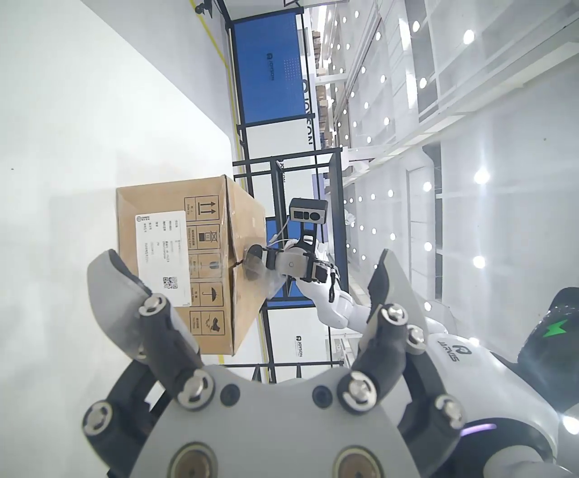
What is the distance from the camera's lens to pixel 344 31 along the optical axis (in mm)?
4470

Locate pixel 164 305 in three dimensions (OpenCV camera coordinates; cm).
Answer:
(-4.0, 2.2, 7.6)

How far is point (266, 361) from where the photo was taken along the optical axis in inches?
137.93

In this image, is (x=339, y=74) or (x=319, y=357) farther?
(x=339, y=74)

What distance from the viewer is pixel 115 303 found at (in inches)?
2.92

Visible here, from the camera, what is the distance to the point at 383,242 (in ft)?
19.943

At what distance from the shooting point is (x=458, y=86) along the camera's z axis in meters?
3.718

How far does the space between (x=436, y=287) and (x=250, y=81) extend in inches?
223.42

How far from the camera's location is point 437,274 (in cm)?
496.4

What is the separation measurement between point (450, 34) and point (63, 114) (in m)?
6.023

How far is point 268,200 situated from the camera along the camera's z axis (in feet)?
11.063

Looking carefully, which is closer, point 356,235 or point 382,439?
point 382,439

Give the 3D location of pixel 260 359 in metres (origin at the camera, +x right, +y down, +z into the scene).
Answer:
(-0.249, 1.760, 3.248)

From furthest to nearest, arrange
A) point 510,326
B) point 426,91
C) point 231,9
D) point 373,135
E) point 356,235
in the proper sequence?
1. point 356,235
2. point 373,135
3. point 426,91
4. point 510,326
5. point 231,9

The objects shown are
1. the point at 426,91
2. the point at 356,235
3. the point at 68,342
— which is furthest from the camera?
the point at 356,235

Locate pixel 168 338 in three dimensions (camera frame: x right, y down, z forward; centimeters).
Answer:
(-3.5, 3.1, 6.9)

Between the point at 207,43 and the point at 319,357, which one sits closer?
the point at 207,43

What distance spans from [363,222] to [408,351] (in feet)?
22.505

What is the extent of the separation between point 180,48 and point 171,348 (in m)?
2.414

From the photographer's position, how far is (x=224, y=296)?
284 mm

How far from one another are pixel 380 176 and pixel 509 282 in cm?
377.1

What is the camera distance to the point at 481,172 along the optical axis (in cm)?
396.0

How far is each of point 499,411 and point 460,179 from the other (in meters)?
5.577
